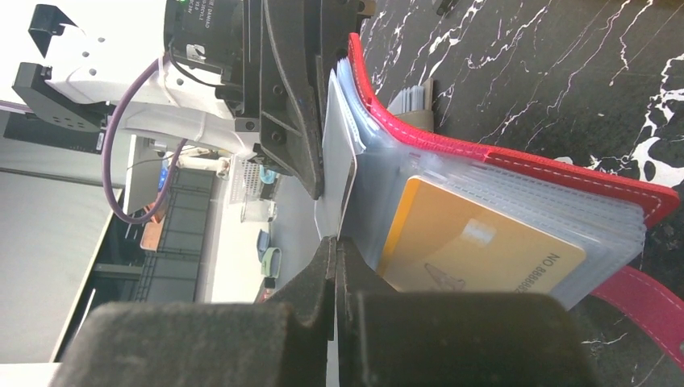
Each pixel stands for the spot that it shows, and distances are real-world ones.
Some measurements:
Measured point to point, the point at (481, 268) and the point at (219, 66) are 10in apart.
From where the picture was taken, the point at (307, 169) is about 7in away.
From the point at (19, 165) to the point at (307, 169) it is 147in.
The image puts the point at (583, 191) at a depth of 4in.
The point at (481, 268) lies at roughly 5in from the camera.
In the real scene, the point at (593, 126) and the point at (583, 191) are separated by 5in, point to point.
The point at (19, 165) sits 111in from the camera.
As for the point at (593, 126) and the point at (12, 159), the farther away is the point at (12, 159).
